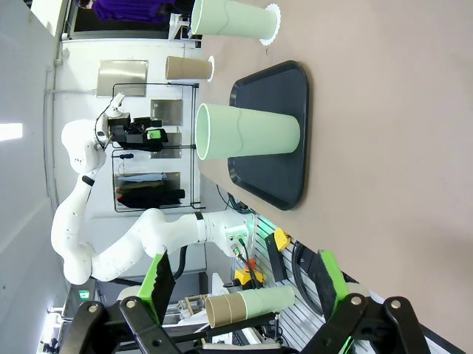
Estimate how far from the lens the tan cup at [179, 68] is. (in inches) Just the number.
32.7
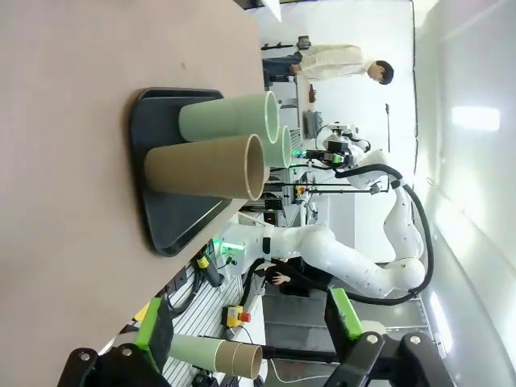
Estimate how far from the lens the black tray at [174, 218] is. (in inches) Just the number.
18.7
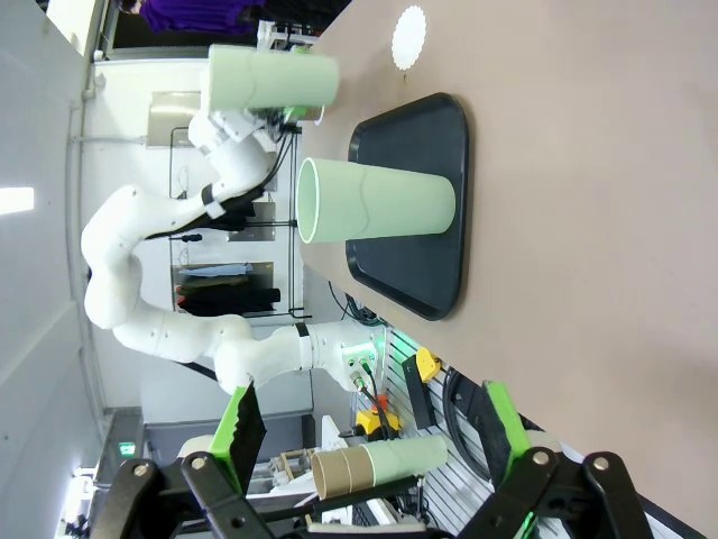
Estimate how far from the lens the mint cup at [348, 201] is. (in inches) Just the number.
14.7
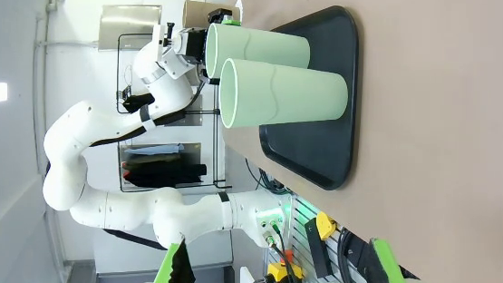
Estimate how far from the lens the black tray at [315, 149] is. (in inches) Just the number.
20.5
